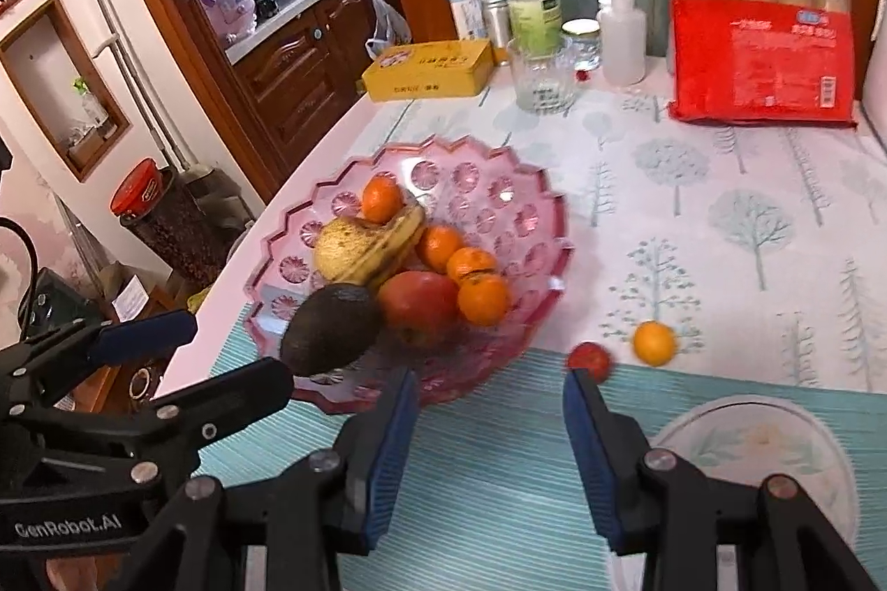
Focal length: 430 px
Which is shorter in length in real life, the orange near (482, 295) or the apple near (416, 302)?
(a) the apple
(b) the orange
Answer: b
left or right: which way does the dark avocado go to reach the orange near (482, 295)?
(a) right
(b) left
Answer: a
